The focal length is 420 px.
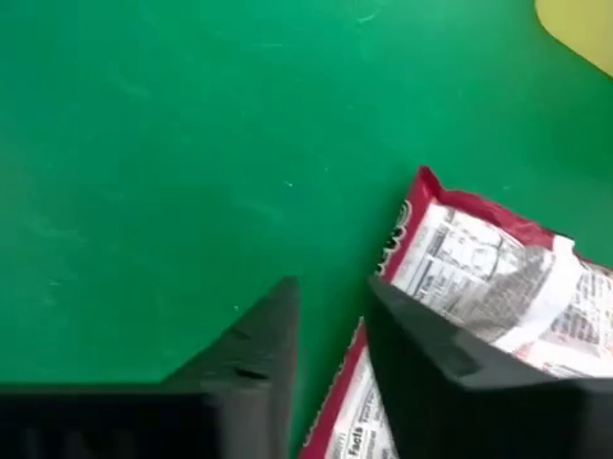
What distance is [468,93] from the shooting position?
194 millimetres

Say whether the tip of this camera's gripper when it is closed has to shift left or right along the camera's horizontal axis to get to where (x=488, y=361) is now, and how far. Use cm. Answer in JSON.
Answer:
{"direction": "right", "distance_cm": 2.0}

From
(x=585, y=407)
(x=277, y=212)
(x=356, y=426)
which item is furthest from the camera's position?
(x=277, y=212)

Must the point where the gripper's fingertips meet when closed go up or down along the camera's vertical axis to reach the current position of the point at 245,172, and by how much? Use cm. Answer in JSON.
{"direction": "up", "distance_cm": 4.3}

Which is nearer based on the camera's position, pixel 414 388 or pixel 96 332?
pixel 414 388

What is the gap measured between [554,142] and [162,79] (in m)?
0.180

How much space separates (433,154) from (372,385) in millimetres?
103

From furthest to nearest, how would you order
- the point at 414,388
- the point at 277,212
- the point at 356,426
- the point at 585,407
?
the point at 277,212
the point at 356,426
the point at 414,388
the point at 585,407

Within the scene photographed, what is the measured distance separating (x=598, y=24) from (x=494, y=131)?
6.6 cm

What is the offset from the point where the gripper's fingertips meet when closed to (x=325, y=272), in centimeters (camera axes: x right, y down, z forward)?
(-0.1, -0.1, 7.3)

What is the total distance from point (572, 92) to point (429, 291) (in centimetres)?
12.7

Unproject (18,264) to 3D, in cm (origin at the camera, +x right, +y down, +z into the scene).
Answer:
(-11.4, 1.4, 16.4)

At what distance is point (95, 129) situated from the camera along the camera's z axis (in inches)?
6.68

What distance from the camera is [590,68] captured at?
0.204 meters

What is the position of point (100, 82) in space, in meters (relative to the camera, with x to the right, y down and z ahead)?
(-0.084, -0.060, 0.171)

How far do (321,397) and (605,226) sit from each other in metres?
0.157

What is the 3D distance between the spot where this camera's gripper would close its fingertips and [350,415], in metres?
0.069

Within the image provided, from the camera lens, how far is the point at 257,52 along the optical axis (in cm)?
18.1

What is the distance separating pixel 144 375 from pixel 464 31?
0.206m

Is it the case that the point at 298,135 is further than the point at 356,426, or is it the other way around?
the point at 298,135

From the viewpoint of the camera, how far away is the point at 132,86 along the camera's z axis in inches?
6.79

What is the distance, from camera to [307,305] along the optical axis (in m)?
0.180

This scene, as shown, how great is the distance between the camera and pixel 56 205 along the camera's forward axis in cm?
16.7

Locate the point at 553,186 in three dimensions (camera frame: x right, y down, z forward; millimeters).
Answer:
(116, -20, 199)

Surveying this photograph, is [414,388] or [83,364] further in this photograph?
[83,364]

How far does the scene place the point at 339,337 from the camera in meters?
0.182

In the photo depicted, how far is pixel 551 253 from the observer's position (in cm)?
16.5
